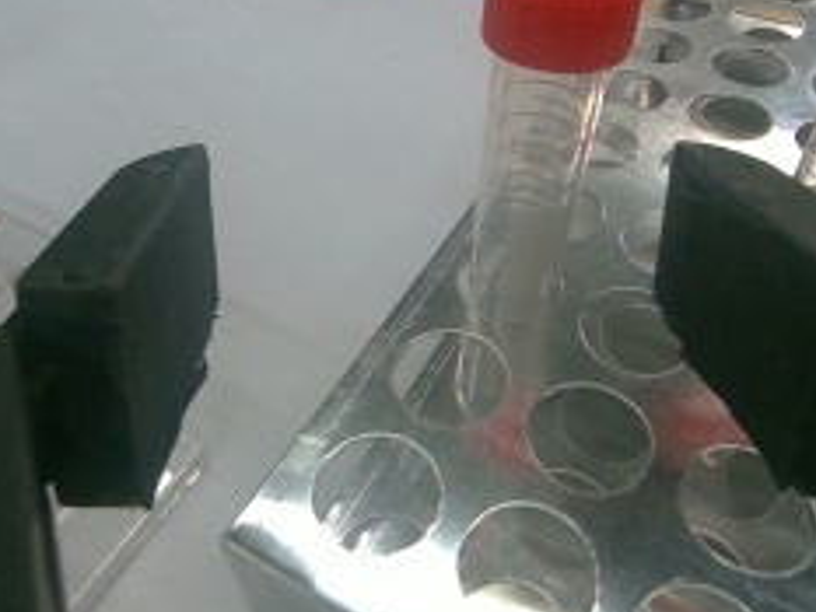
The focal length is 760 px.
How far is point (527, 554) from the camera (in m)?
0.105
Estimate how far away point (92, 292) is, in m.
0.069
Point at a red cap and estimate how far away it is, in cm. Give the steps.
Position in the image: (562, 1)
Endpoints: (485, 5), (639, 5)
Size in the image = 639 - 485 = 154 px
Physical size ~ 2.0 cm
Distance = focal length * physical size / size in the image = 760 * 2.0 / 154 = 9.9 cm
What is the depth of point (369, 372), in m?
0.127
